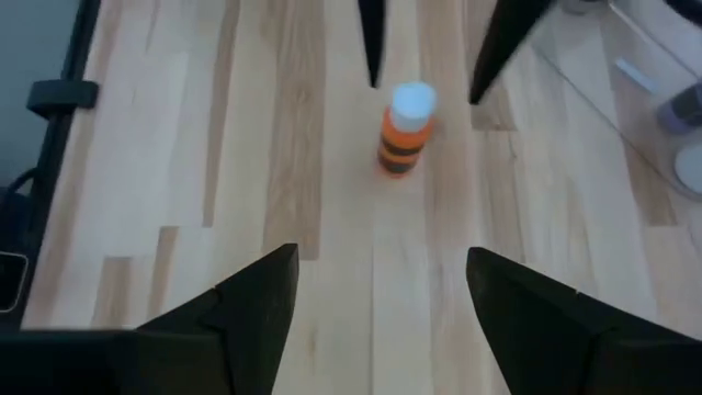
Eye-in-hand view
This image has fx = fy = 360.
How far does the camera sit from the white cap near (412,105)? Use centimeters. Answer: 21
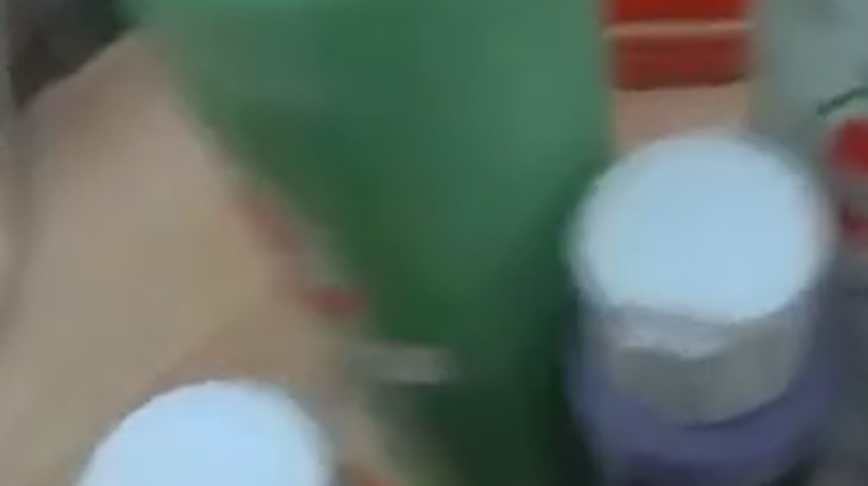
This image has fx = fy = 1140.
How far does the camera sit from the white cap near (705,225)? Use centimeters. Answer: 12
